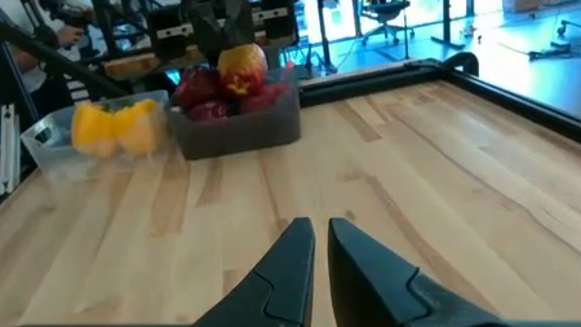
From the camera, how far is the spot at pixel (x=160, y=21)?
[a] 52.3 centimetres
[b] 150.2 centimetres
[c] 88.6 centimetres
[a] 52.3 centimetres
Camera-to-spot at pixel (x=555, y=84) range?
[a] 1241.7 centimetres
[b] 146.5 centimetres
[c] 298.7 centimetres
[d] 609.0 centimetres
[c] 298.7 centimetres
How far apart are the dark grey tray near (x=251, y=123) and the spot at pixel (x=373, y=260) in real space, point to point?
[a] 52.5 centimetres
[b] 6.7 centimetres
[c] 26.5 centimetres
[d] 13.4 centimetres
[a] 52.5 centimetres
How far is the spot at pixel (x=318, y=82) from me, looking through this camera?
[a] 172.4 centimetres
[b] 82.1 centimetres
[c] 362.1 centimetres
[b] 82.1 centimetres
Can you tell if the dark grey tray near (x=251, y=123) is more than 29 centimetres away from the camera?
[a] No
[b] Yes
[b] Yes
